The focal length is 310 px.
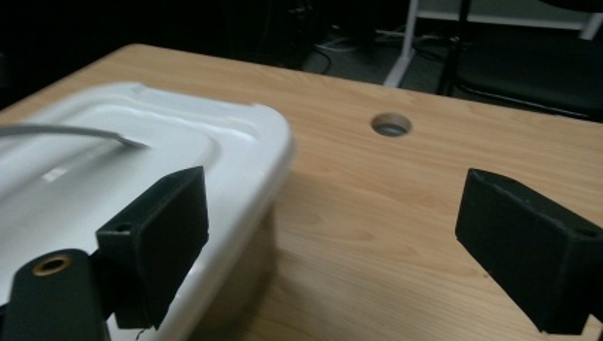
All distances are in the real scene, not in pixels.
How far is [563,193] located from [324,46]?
6.313 ft

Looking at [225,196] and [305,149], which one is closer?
[225,196]

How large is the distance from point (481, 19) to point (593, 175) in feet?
4.768

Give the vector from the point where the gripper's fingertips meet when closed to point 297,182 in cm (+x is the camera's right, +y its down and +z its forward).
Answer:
(-1.2, 0.6, 21.1)

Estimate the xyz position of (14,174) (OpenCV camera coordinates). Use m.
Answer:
(-0.155, 0.002, 0.166)

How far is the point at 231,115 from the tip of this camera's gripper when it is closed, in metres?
0.097

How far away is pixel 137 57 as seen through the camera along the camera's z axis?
57.7 centimetres

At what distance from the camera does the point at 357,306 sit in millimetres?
230

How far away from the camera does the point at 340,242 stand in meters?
0.270

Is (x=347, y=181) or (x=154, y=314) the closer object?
(x=154, y=314)

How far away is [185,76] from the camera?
1.675 ft

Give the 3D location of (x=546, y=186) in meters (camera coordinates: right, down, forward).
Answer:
(0.237, 0.016, 0.296)

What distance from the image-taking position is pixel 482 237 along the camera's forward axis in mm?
83

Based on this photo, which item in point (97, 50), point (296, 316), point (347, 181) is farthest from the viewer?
point (97, 50)

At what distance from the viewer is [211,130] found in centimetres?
18.7

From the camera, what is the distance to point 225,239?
0.118 m

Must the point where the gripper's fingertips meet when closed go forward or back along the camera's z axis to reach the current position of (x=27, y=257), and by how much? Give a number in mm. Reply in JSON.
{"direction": "forward", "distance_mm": 28}

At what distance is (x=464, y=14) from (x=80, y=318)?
3.497 feet

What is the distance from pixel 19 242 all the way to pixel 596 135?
50.8cm

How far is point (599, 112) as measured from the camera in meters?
0.674

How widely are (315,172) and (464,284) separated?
169 millimetres

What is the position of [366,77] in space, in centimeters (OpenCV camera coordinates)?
(36.0, -51.2, 170.4)

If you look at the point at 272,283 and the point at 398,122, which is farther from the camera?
the point at 398,122

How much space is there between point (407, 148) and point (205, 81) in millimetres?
330

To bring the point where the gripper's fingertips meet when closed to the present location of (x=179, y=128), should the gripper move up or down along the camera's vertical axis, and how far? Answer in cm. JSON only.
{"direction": "up", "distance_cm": 3.2}

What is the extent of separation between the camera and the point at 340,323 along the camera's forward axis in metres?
0.222

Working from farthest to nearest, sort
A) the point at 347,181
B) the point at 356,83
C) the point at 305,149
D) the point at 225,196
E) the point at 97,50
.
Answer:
1. the point at 97,50
2. the point at 356,83
3. the point at 305,149
4. the point at 347,181
5. the point at 225,196
